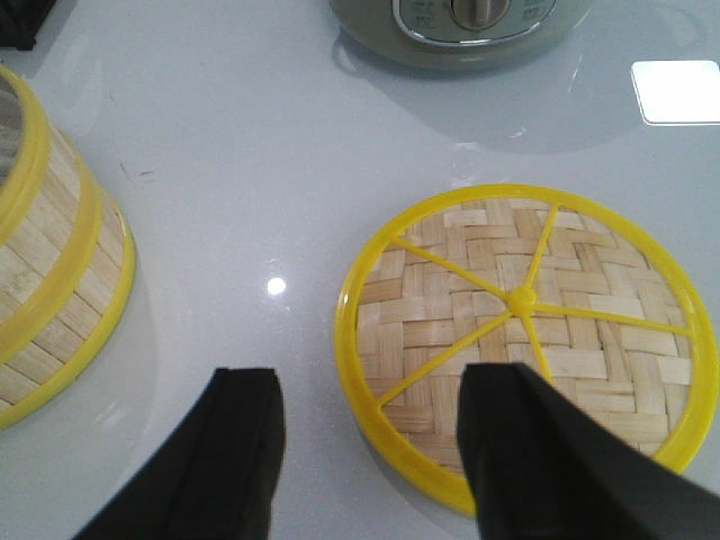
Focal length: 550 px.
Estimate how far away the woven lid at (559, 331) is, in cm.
33.1
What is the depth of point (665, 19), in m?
0.52
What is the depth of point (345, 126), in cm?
47.5
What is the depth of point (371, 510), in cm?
31.0
